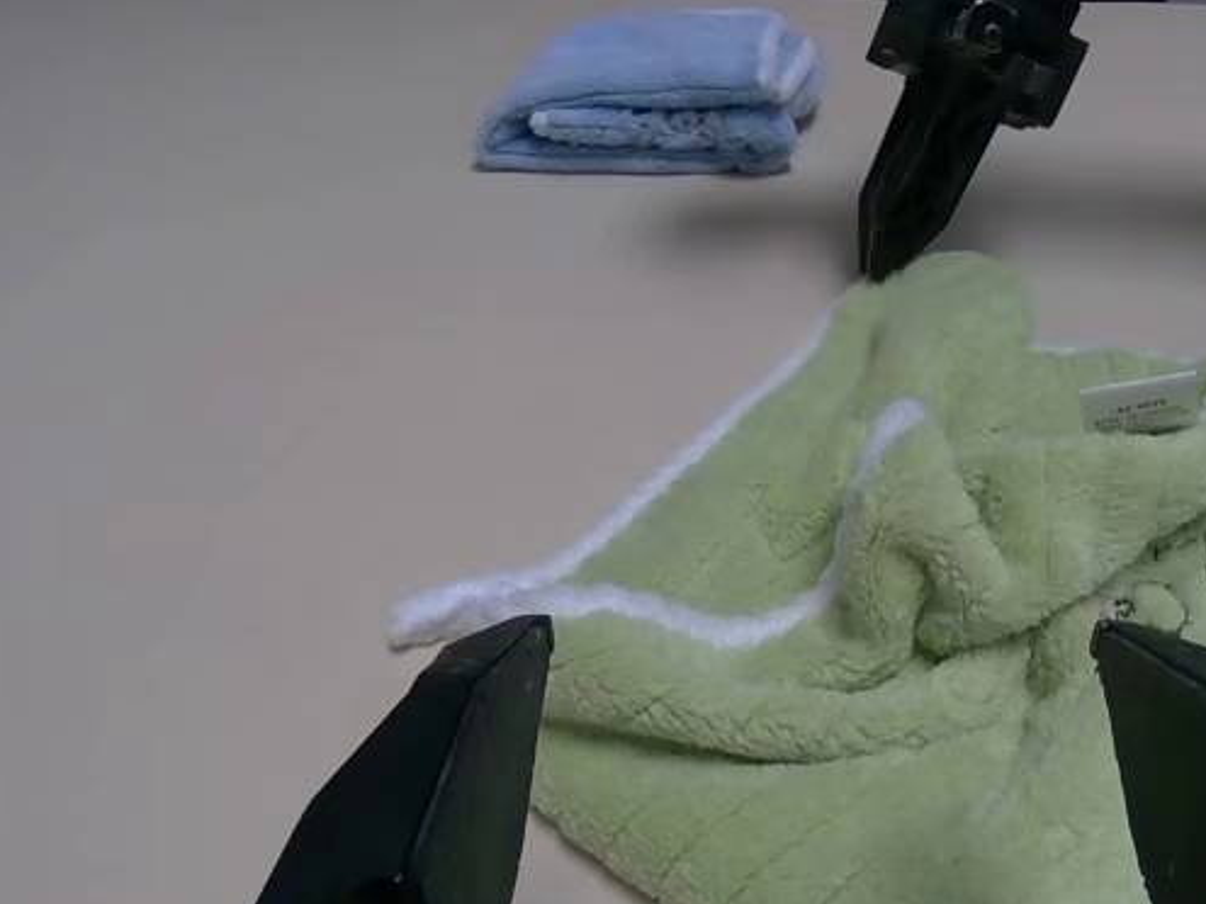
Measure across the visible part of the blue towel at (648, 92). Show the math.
Actual size: about 17.1 cm
Edge pixels: (509, 92), (820, 92)
Apparent size = 820 - 509 = 311 px
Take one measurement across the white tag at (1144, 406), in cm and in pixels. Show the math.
Actual size: about 2.6 cm
Edge pixels: (1086, 416), (1198, 397)
Apparent size = sqrt((1198 - 1086)^2 + (416 - 397)^2) = 114 px
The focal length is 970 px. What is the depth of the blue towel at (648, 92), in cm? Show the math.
Depth = focal length * actual size / apparent size = 970 * 17.1 / 311 = 53.3 cm
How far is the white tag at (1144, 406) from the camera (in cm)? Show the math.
Depth = focal length * actual size / apparent size = 970 * 2.6 / 114 = 22.1 cm
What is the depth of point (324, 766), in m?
0.232
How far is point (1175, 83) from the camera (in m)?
0.571
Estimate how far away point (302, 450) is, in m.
0.331
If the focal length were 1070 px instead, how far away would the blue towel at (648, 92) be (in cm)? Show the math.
Depth = focal length * actual size / apparent size = 1070 * 17.1 / 311 = 58.8 cm
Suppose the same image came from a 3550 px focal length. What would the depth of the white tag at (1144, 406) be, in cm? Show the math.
Depth = focal length * actual size / apparent size = 3550 * 2.6 / 114 = 81.0 cm
